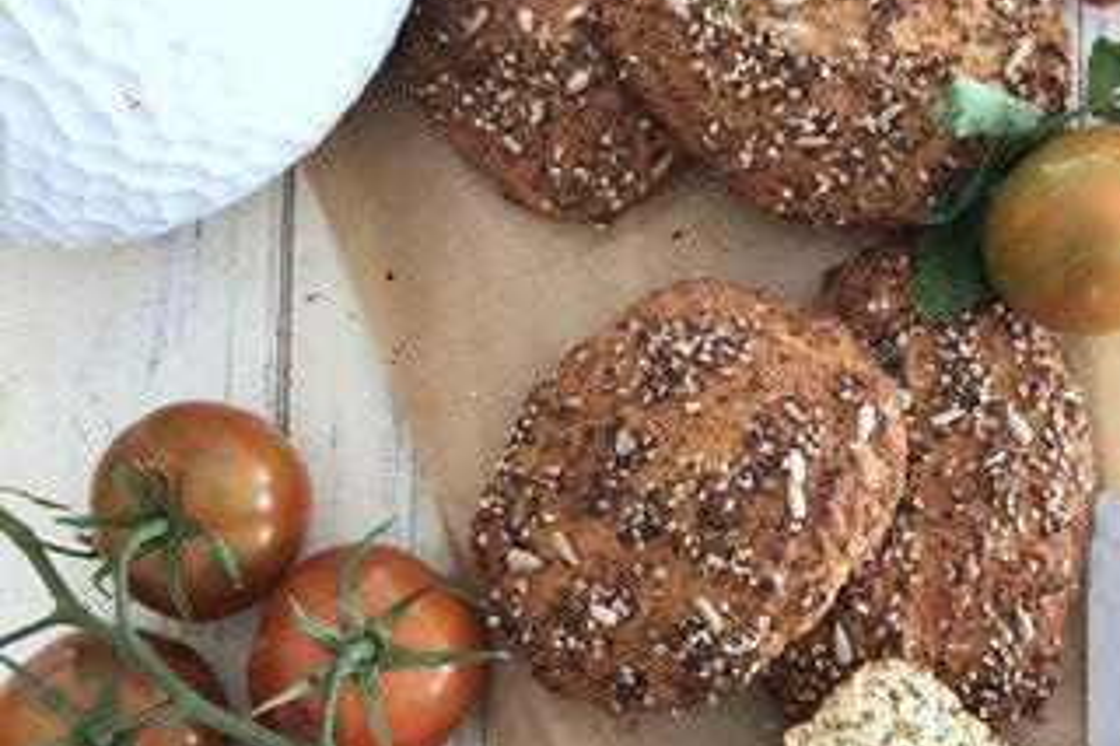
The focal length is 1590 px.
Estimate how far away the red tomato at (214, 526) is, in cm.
38.1
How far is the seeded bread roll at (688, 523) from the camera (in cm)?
37.2
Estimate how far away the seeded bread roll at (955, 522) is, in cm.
38.5
